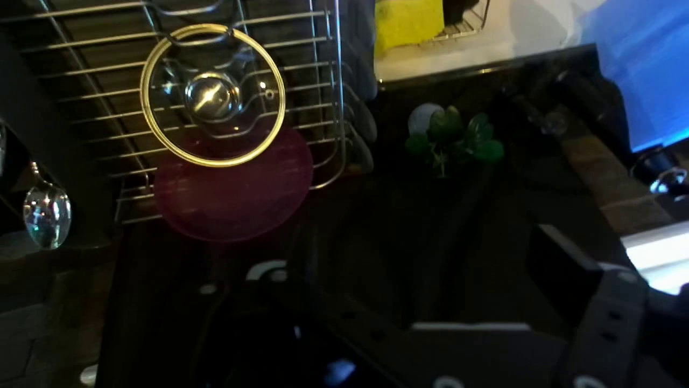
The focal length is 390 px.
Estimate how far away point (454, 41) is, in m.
0.60
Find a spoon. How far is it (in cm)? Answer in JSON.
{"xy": [47, 215], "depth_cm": 39.5}
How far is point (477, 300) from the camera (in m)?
0.47
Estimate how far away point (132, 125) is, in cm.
48.8
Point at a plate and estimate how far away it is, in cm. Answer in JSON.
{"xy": [237, 199], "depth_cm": 47.6}
